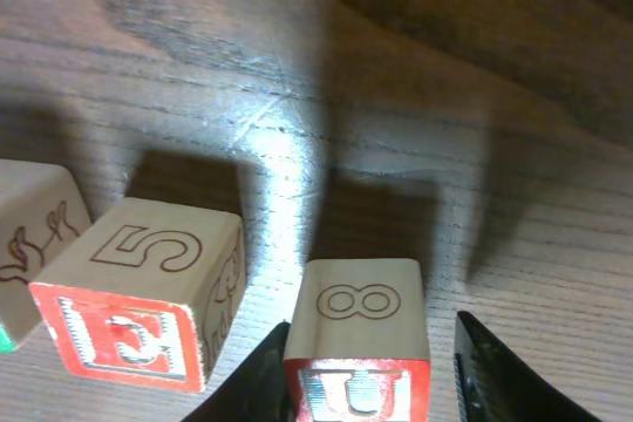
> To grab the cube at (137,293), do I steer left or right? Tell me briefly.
With the gripper as reference, the cube at (137,293) sits to the left.
